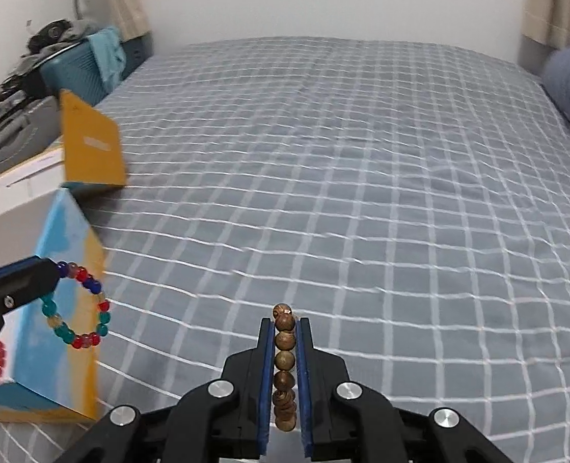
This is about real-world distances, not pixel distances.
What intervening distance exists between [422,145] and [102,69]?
1.079 meters

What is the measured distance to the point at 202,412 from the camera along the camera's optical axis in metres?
0.063

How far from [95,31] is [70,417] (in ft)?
4.243

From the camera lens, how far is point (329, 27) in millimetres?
929

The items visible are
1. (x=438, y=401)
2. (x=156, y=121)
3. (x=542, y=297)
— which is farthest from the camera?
(x=156, y=121)

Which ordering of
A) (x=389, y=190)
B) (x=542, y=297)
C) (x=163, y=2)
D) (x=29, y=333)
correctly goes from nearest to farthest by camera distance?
1. (x=29, y=333)
2. (x=542, y=297)
3. (x=389, y=190)
4. (x=163, y=2)

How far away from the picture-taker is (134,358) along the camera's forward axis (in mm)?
270

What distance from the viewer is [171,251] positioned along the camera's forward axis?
370 millimetres

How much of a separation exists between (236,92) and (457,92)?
587 millimetres

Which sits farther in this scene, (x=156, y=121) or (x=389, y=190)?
(x=156, y=121)

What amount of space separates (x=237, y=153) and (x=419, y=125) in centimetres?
36.7

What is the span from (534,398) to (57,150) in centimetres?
79.9

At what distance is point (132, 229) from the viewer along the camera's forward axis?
1.336 feet

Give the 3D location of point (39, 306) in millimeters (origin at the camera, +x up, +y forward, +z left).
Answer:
(-60, 204, 213)

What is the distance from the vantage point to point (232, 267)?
0.344 meters

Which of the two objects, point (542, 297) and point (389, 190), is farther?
point (389, 190)

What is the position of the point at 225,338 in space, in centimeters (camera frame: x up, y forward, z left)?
(-10.0, 28.1, 5.6)

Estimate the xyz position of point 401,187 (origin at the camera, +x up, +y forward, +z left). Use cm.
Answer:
(6.5, 43.2, -16.8)

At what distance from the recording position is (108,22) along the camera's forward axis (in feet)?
3.003

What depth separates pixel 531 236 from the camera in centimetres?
33.5

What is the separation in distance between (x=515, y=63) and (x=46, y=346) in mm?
1377

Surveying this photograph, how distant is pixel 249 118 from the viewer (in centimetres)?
64.3
